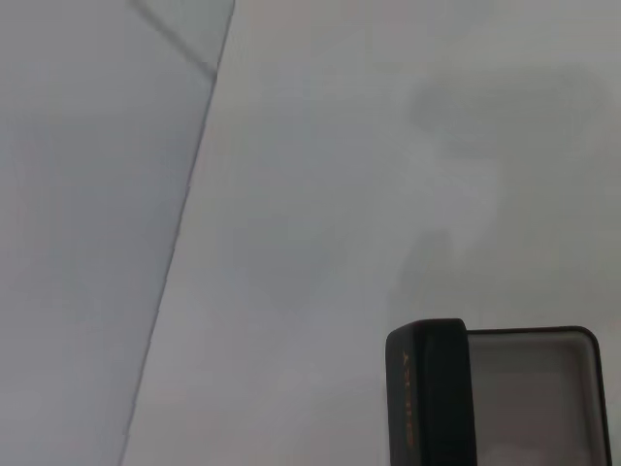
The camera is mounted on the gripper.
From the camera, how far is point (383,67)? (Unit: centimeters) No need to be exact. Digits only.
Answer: 40
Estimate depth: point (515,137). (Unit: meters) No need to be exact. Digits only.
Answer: 0.34
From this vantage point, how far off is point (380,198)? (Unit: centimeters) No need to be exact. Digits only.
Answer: 37
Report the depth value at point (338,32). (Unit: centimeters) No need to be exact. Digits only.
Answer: 42
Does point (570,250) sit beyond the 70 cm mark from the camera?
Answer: No.
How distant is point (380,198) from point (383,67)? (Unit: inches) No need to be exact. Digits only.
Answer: 4
